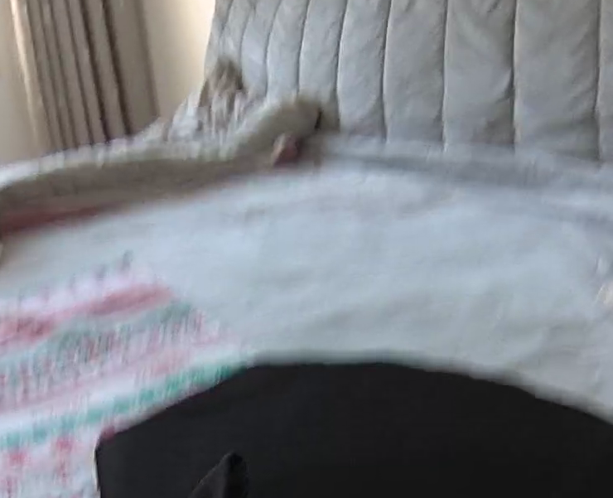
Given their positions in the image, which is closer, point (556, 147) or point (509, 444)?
point (509, 444)

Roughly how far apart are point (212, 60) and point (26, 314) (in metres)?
1.167

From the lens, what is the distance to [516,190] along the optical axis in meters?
0.744

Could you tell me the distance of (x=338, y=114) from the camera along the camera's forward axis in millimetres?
1104

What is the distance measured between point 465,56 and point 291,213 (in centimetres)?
34.8

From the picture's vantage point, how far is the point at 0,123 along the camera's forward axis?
6.928ft

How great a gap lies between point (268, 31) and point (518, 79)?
2.296 feet

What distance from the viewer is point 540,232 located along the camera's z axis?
2.012ft

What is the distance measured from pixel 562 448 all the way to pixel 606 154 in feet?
1.754

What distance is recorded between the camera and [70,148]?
214.8cm

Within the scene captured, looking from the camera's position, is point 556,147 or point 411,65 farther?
point 411,65

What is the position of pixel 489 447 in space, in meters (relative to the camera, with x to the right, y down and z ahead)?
(0.076, 0.077, 0.231)

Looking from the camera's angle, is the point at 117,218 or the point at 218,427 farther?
the point at 117,218

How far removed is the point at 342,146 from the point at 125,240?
46.0 cm

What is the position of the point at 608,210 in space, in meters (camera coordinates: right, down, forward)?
(0.328, -0.056, 0.612)

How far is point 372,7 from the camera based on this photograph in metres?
1.008

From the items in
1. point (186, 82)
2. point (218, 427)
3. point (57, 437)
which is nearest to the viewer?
point (218, 427)

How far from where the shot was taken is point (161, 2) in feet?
6.962

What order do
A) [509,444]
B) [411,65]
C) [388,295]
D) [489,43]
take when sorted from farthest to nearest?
1. [411,65]
2. [489,43]
3. [388,295]
4. [509,444]

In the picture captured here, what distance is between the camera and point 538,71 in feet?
2.393

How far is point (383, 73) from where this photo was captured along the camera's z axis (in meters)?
0.989

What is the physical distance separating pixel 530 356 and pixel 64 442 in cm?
28.3

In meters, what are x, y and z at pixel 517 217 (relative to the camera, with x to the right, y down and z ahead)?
(0.236, -0.043, 0.662)
